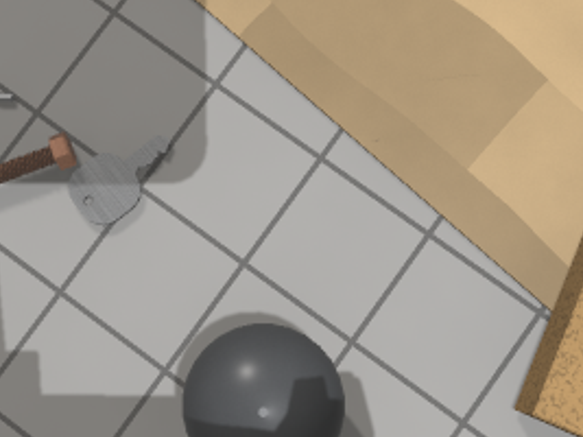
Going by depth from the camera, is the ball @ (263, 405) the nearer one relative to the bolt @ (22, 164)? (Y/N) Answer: Y.
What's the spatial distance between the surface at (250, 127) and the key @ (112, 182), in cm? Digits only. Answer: 5.9
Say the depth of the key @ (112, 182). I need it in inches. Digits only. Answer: 12.5
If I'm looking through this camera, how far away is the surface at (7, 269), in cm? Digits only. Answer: 31.5
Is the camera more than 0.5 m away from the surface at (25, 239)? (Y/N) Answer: N.
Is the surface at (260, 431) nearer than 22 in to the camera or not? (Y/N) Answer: Y.
